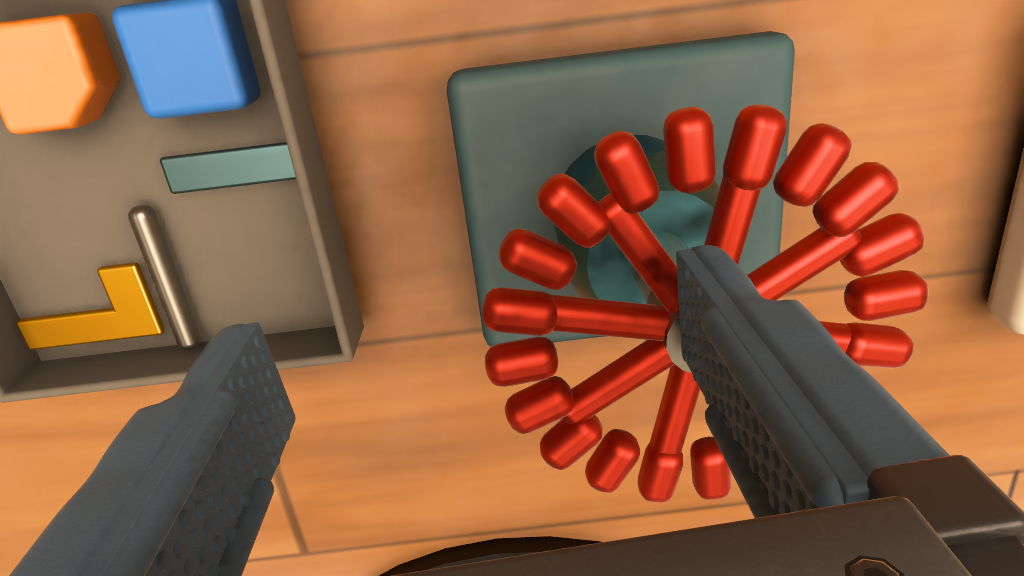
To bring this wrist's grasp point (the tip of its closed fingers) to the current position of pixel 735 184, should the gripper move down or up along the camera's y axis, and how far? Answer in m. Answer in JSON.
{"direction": "up", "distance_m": 0.034}

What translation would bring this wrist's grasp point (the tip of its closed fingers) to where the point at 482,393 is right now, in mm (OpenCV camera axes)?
(-5, 37, 148)

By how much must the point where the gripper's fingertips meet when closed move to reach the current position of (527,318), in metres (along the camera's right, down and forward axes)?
(0.012, -0.005, -0.001)

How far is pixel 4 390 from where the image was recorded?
25.3 centimetres

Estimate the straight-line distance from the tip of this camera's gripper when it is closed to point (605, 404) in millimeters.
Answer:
39

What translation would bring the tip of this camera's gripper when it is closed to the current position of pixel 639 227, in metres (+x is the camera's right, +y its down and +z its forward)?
(0.037, -0.025, -0.007)

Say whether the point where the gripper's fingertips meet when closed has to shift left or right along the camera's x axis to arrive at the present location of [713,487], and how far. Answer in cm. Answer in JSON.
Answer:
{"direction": "right", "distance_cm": 6.3}

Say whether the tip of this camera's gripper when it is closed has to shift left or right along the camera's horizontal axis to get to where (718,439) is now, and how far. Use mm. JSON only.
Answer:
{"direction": "right", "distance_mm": 47}

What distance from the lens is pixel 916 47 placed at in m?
0.24

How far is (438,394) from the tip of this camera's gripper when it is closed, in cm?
15.4

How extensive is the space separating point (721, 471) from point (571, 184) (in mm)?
90

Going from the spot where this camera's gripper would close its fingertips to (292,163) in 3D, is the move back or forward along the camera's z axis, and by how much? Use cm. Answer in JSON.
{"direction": "forward", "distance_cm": 6.6}

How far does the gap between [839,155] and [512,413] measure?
0.312ft

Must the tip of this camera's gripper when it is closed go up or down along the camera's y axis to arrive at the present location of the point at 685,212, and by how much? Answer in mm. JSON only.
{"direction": "up", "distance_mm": 34}

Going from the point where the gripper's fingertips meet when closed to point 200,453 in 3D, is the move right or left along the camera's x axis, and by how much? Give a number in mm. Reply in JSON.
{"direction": "left", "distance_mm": 44}

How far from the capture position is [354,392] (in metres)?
0.30

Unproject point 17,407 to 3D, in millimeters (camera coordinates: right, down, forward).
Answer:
(-222, 54, 293)

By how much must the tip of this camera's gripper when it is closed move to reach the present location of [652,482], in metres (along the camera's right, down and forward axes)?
(0.046, 0.041, 0.023)

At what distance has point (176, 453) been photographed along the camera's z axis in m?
0.11
